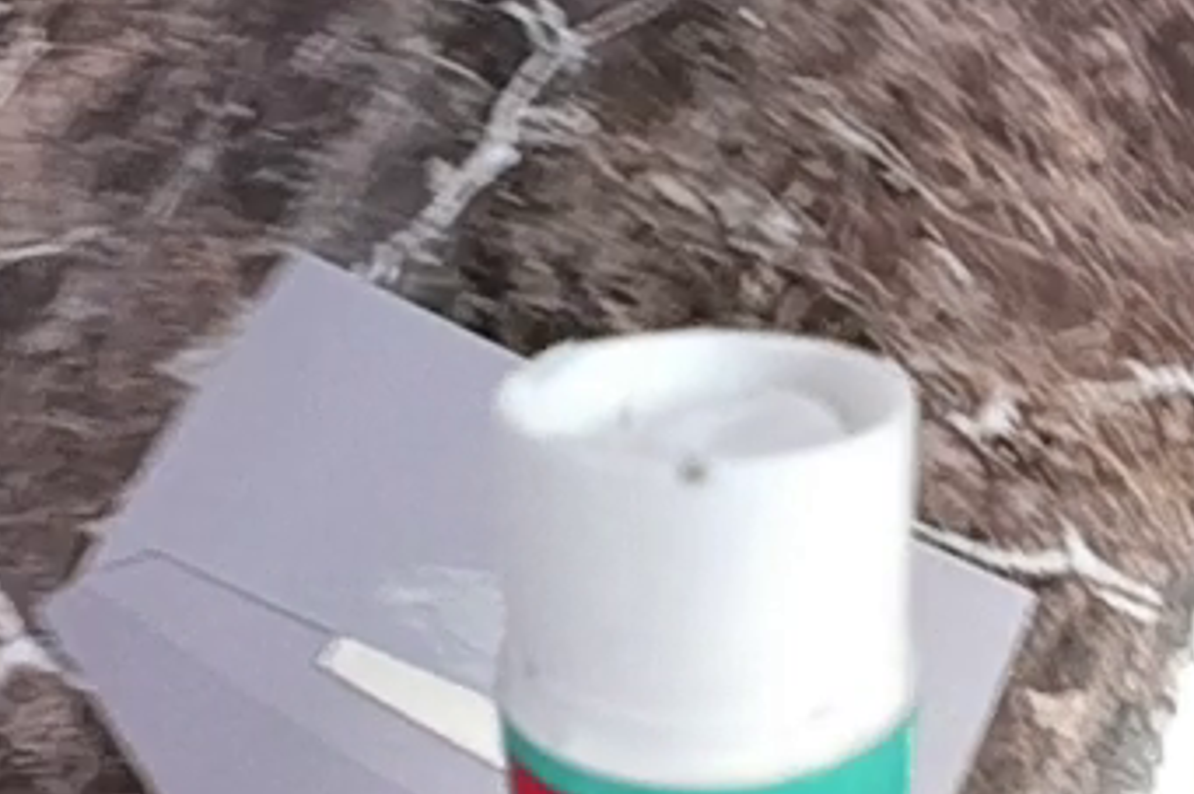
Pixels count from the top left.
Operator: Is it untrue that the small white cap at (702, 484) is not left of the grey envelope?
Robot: no
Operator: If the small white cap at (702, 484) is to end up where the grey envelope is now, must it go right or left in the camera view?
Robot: left
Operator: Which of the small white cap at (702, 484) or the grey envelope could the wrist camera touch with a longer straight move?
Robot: the grey envelope
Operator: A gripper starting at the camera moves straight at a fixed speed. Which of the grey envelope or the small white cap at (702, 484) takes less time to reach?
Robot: the small white cap
